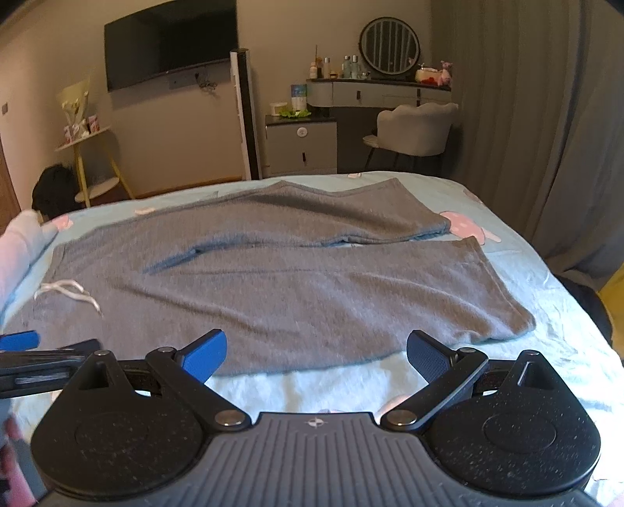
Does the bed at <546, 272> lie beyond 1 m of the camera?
no

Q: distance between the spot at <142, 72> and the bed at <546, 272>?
2.246 m

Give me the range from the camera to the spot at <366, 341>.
0.359 m

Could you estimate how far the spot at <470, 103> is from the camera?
1.305 m

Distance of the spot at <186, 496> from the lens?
0.033 m

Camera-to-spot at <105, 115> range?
1.523 m

